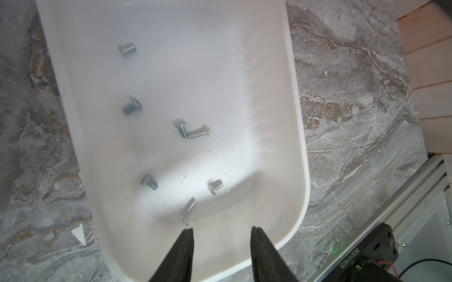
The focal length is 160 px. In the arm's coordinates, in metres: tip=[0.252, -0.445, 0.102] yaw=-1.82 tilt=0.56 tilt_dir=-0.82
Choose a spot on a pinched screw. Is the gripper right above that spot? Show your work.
Pinched screw: pixel (179, 125)
Going straight down, the gripper lands at: (198, 193)
Error right in the picture ≈ -0.019 m
Error up in the picture ≈ 0.068 m
Picture right, in the arm's axes = (cos(yaw), sin(yaw)) = (cos(-1.82), sin(-1.82)) = (-0.247, -0.969)
Picture up, in the arm's axes = (-sin(yaw), cos(yaw)) = (0.969, -0.247)
Move = error right × picture right + error up × picture up = -0.019 × (-0.247, -0.969) + 0.068 × (0.969, -0.247) = (0.071, 0.002) m
Target = tip + move = (0.252, -0.445) + (0.071, 0.002) = (0.323, -0.443) m
Length of the move = √(0.071² + 0.002²) = 0.071 m
Lined up (within 0.02 m)? 0.071 ≥ 0.02, so no
